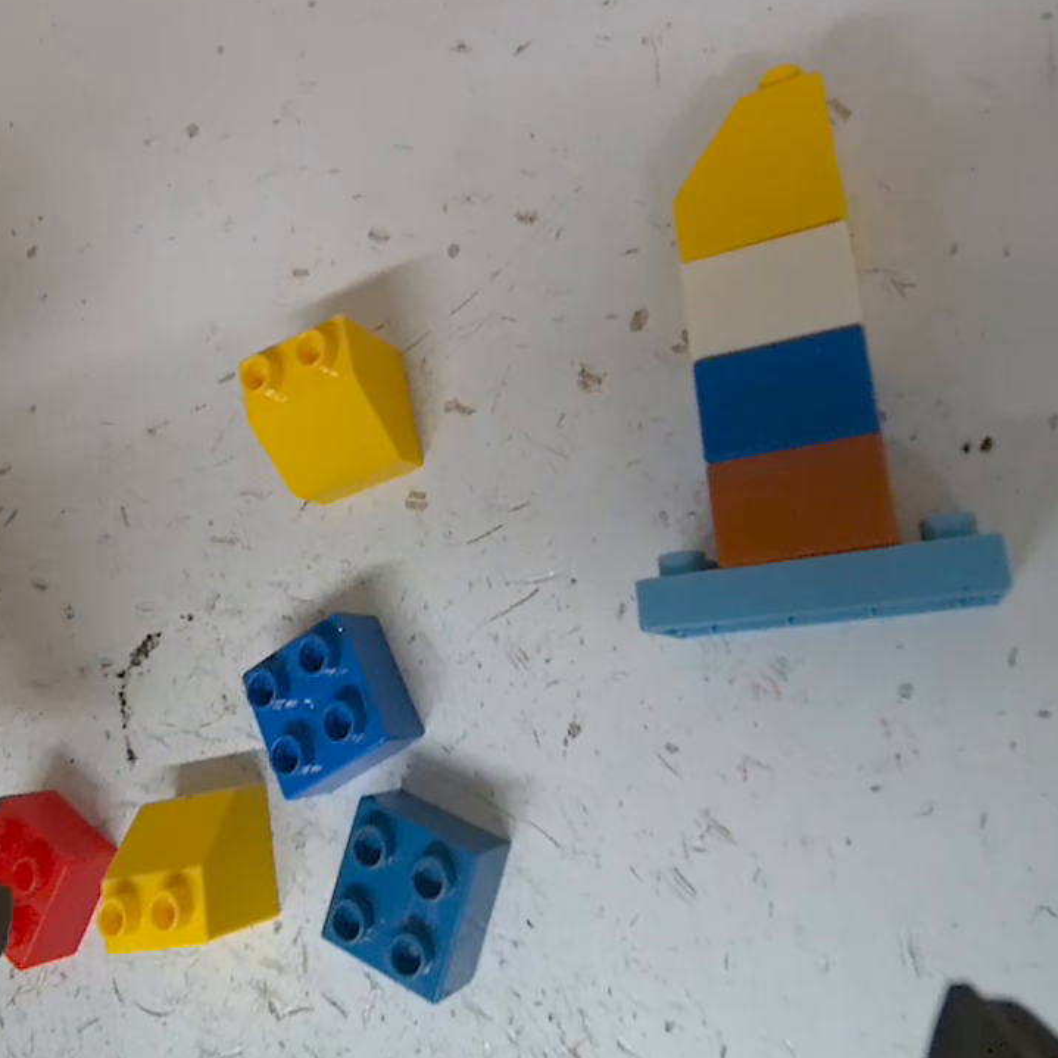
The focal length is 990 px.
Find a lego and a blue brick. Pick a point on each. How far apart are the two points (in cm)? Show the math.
Lego: at (330, 400), depth ≈ 23.9 cm
Blue brick: at (408, 916), depth ≈ 21.9 cm
Gap across the image ≈ 11.0 cm
Depth gap = 23.9 - 21.9 = 2.0 cm
Distance = √(gap across the image² + depth gap²) = √(11.0² + 2.0²) = 11.2 cm
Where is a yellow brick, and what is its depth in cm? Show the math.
Location: (193, 873)
Edge pixels: (106, 884), (274, 856)
Size in pixels = √((274 - 106)² + (884 - 856)²) = 170 px
Physical size ≈ 4.1 cm
Distance from the camera = focal length · physical size / size in pixels = 990 · 4.1 / 170 = 23.9 cm
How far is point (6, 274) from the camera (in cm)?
33.7
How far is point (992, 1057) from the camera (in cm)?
8.2
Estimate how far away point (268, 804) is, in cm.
26.2
